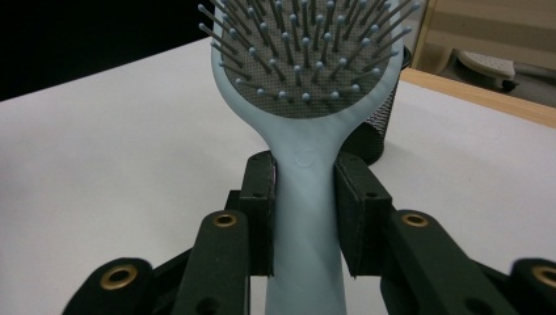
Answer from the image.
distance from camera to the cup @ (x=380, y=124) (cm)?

25.4 cm

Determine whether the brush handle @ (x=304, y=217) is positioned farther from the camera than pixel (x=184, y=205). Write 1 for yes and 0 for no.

0

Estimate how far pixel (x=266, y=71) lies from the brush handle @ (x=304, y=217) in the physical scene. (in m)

0.046 m

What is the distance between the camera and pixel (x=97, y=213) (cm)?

24.2 cm

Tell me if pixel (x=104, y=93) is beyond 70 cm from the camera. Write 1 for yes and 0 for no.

0

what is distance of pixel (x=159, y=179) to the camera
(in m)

0.270 m

